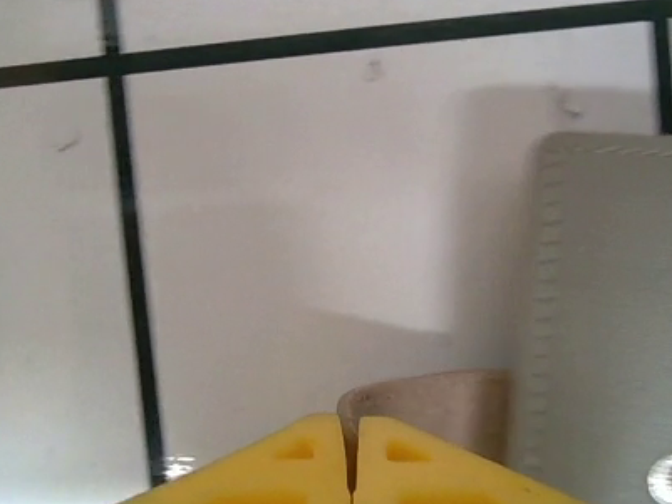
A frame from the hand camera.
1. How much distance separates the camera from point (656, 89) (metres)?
0.115 m
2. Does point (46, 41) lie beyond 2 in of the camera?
Yes
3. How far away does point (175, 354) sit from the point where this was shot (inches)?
5.0 in
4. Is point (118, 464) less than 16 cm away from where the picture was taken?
Yes
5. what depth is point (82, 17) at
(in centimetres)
12.0 cm
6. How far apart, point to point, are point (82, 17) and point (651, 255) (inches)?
4.2 in
